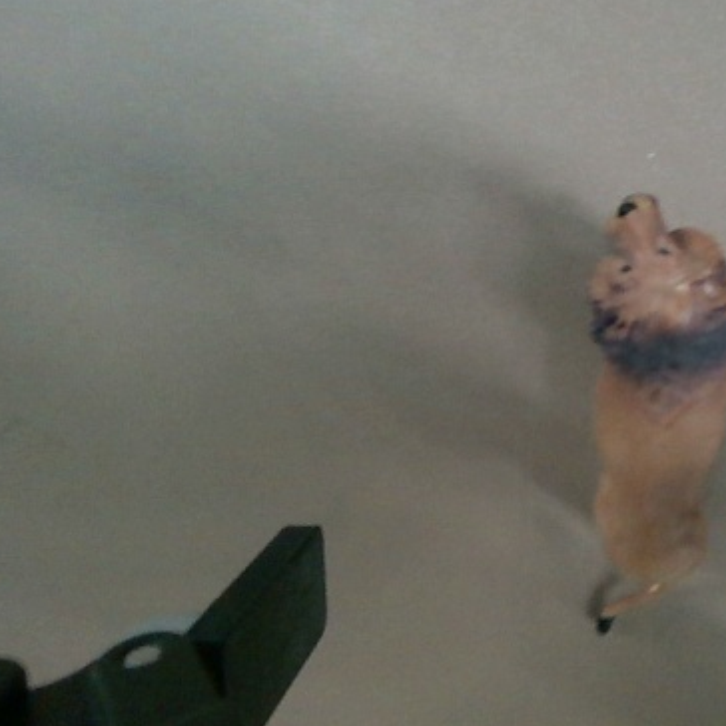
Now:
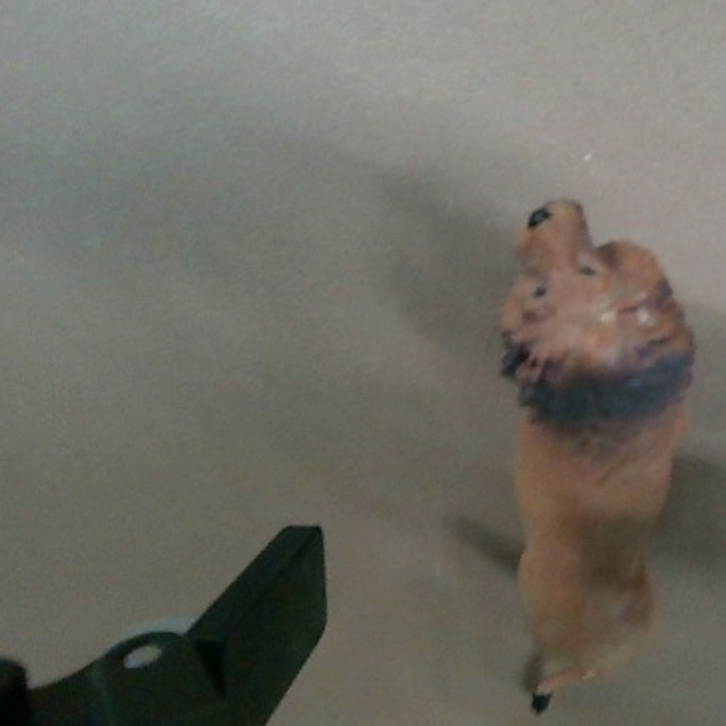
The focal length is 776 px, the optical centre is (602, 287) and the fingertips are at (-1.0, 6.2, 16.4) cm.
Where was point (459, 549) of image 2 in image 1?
[535, 490]
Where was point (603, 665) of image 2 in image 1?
[665, 581]
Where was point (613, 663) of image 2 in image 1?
[674, 580]
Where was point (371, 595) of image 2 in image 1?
[458, 529]
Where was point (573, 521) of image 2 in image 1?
[644, 459]
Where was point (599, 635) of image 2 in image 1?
[663, 555]
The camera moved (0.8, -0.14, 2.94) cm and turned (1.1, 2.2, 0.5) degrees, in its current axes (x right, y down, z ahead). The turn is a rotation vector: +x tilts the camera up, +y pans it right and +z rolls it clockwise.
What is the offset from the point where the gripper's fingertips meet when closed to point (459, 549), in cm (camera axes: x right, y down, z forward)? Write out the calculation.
In image 1: (535, 490)
Lens distortion: small
With the camera's turn undone = (535, 490) rotated by (-1.1, -2.2, -0.5) degrees = (506, 508)
Shift in x = 506 - 459 = 47 px
Pixels from centre = 506 - 602 = -96 px
Depth = (focal length × move right - pixels from centre × move ahead) / shift = (776 × 0.8 - (-96) × 2.94) / 47 = (620.8 - (-282.24)) / 47 = 903.04 / 47 = 19.2 cm
Right of the camera = (x - centre x) × depth / focal length = (459 - 602) × 19.2 / 776 = -3.5 cm
Down from the camera = (y - centre y) × depth / focal length = (549 - 287) × 19.2 / 776 = 6.5 cm
From the fingertips = (right, down, depth) - fingertips = (-3.5, 6.5, 19.2) - (-1.0, 6.2, 16.4) = (-2.5, 0.3, 2.8) cm
Would the fingertips close on that exact spot? no
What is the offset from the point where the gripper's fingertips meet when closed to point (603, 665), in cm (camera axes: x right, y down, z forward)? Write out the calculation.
In image 1: (665, 581)
Lens distortion: small
With the camera's turn undone = (665, 581) rotated by (-1.1, -2.2, -0.5) degrees = (638, 597)
Shift in y = 597 - 665 = -68 px
Pixels from centre = 597 - 287 = 310 px
Depth = (focal length × move down - pixels from centre × move ahead) / shift = (776 × (-0.14) - 310 × 2.94) / (-68) = (-108.64 - 911.4) / (-68) = -1020.04 / (-68) = 15.0 cm
Right of the camera = (x - centre x) × depth / focal length = (603 - 602) × 15.0 / 776 = 0.0 cm
Down from the camera = (y - centre y) × depth / focal length = (665 - 287) × 15.0 / 776 = 7.3 cm
From the fingertips = (right, down, depth) - fingertips = (0.0, 7.3, 15.0) - (-1.0, 6.2, 16.4) = (1.0, 1.1, -1.4) cm
Would the fingertips close on that exact spot? maybe
